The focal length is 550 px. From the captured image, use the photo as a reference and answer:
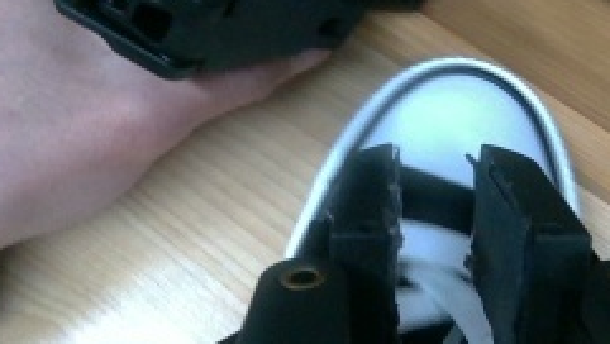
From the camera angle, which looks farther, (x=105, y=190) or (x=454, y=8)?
(x=454, y=8)

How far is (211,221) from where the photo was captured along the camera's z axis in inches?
8.19

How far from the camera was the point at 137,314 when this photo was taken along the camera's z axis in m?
0.200

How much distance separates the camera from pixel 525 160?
0.096 m

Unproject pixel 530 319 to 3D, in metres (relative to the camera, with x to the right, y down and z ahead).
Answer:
(0.032, 0.021, 0.075)

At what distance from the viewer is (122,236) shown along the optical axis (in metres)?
0.211

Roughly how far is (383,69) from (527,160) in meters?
0.131

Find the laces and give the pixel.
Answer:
[434,304]

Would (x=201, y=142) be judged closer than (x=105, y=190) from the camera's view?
No

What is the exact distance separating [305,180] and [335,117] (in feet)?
0.093

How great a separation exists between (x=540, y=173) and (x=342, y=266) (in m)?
0.039

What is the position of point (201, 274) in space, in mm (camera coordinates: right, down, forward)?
(-36, 36, 202)

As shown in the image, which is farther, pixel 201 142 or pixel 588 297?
pixel 201 142

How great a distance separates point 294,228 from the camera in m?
0.194

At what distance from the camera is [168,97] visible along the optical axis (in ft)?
0.542

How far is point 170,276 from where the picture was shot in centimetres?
20.3

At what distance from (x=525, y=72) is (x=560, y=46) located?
0.019 metres

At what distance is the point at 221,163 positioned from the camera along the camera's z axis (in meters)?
0.216
